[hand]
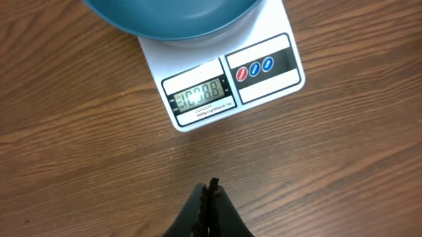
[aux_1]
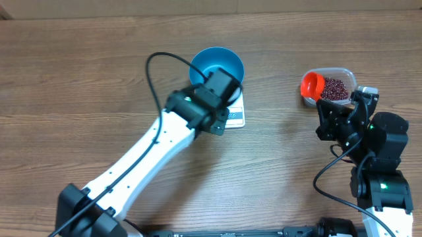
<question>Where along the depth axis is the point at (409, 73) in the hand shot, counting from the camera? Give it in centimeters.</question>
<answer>23.5 cm.</answer>
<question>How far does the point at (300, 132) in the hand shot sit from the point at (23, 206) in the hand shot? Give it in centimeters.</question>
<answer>36.0 cm.</answer>
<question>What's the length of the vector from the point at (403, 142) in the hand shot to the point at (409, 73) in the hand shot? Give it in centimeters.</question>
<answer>7.7 cm.</answer>
